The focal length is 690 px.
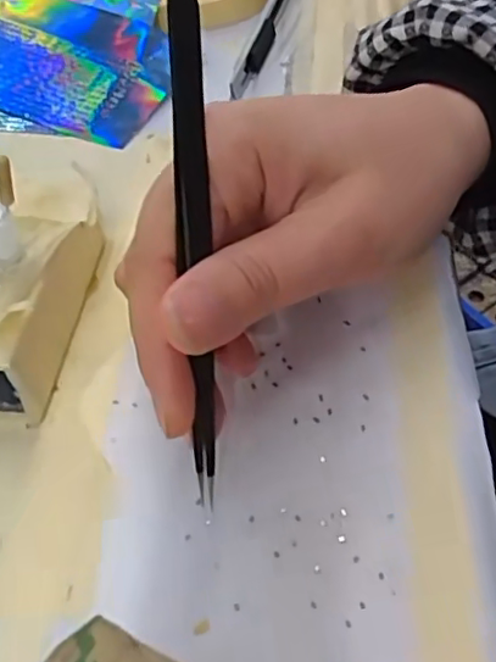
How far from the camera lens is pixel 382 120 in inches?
7.39

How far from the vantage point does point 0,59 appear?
32.7cm

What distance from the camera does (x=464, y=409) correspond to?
0.696 feet

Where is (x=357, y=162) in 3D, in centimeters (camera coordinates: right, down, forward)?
(2.9, -4.5, 18.1)

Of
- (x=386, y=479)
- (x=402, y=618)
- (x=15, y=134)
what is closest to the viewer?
(x=402, y=618)

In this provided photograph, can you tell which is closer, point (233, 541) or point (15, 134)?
point (233, 541)

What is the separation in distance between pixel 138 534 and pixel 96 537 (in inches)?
0.45

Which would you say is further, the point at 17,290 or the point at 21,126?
the point at 21,126

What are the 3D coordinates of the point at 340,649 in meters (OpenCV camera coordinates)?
(0.022, 0.075, 0.174)

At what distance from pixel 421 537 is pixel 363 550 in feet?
0.051

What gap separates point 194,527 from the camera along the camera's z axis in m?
0.194

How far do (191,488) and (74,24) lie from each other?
0.246 m

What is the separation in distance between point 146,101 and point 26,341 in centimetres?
14.7

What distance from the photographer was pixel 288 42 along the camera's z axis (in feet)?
1.072

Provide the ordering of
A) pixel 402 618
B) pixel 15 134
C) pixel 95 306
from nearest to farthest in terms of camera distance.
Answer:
pixel 402 618 < pixel 95 306 < pixel 15 134

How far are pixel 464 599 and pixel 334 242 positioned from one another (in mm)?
94

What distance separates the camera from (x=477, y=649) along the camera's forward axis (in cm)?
17.3

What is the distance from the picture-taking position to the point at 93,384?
0.731 ft

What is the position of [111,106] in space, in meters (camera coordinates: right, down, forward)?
(-0.062, -0.102, 0.304)

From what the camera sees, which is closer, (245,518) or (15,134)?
(245,518)

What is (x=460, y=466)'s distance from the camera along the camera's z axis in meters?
0.201

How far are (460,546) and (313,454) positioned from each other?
0.045 metres

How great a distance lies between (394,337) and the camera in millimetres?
223
